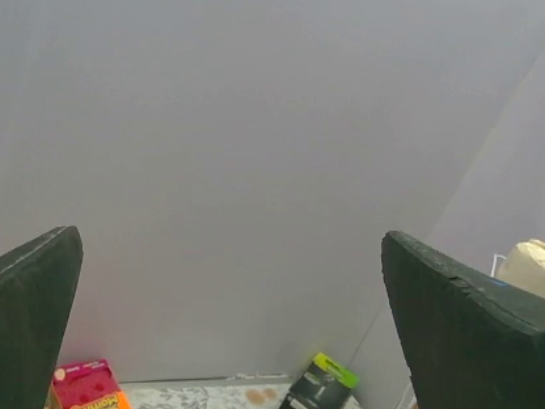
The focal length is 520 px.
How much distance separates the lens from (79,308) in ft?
2.55

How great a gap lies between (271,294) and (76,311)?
1.175 ft

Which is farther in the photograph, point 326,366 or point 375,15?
point 326,366

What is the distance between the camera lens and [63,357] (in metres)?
0.82

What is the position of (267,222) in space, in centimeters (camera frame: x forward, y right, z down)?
(88.8, -0.9, 3.0)

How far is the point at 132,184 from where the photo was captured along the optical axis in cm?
73.0

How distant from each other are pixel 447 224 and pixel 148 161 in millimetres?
653

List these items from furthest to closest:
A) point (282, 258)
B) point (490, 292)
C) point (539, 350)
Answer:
point (282, 258) > point (490, 292) > point (539, 350)

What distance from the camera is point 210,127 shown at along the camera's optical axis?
74.3 cm

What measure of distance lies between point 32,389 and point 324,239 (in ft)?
2.87

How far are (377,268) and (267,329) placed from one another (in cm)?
26.4

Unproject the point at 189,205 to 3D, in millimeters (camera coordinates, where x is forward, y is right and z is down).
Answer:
(793, -130, 1)

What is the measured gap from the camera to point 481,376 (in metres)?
0.09

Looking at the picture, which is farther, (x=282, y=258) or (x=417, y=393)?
(x=282, y=258)

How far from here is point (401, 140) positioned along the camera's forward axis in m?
0.94

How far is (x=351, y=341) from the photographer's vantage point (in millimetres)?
1180

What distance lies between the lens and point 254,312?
3.227 ft

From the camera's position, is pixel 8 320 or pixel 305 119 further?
pixel 305 119

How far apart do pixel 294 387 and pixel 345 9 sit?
0.69m

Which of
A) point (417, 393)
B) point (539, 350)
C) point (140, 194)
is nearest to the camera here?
point (539, 350)

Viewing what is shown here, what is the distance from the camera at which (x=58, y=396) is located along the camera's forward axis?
0.76 m

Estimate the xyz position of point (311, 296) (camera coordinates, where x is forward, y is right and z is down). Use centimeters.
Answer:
(104.0, 7.5, 18.2)

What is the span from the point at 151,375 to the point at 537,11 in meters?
0.96
